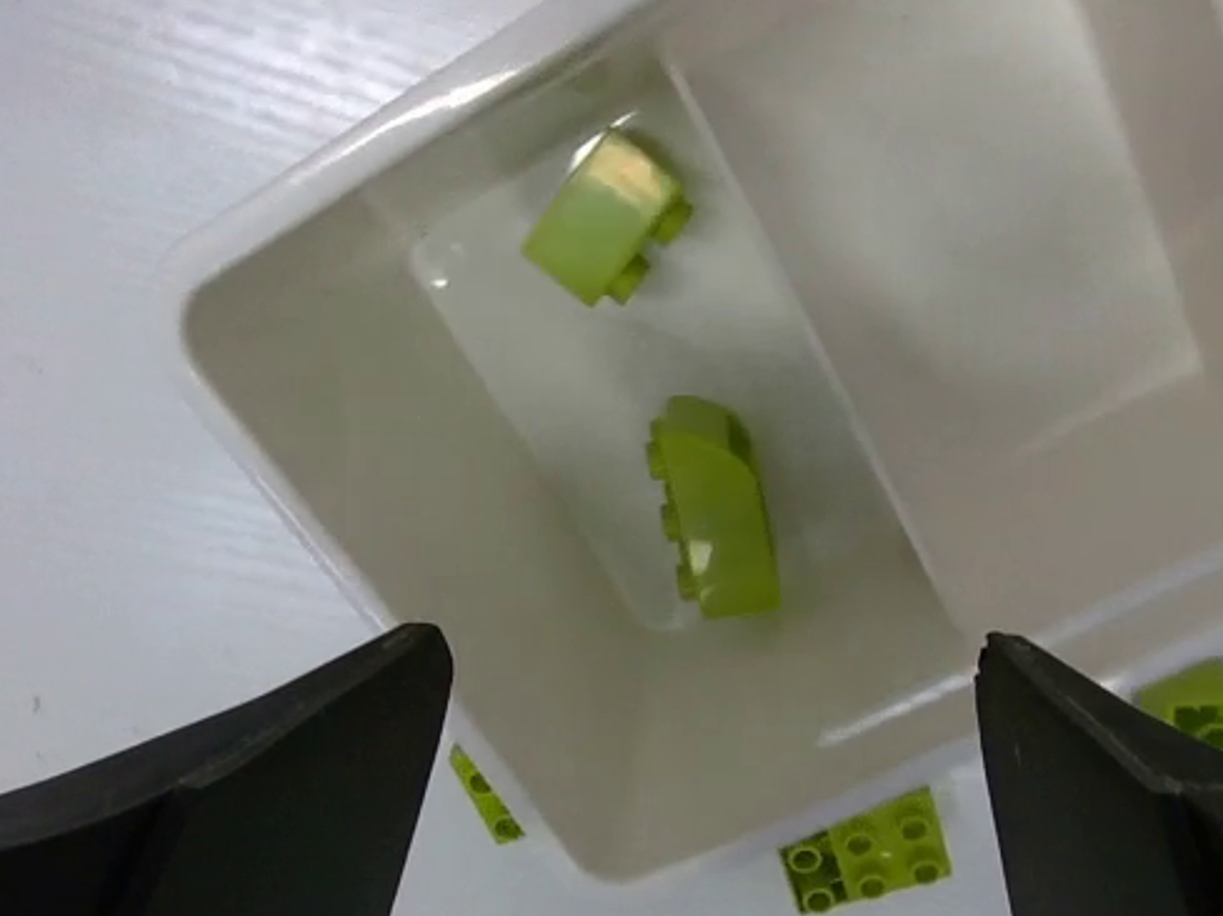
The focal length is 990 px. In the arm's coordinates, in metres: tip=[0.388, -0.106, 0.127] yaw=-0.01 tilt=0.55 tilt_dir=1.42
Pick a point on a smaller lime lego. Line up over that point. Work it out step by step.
Smaller lime lego: at (621, 198)
Where the gripper would land: (686, 510)
Error right in the image: about -0.013 m
Error up in the image: about 0.065 m
Image right, in the arm's axes = (cos(yaw), sin(yaw)) = (cos(-0.01), sin(-0.01)) = (1.000, -0.010)
Image up, in the arm's axes = (-sin(yaw), cos(yaw)) = (0.010, 1.000)
Move = error right * image right + error up * image up = -0.013 * (1.000, -0.010) + 0.065 * (0.010, 1.000) = (-0.012, 0.065) m
New position = tip + move = (0.388, -0.106) + (-0.012, 0.065) = (0.376, -0.041) m
Length of the move = sqrt((-0.012)^2 + 0.065^2) = 0.066 m
Lined up to begin with (within 0.02 m)? 0.066 >= 0.02, so no
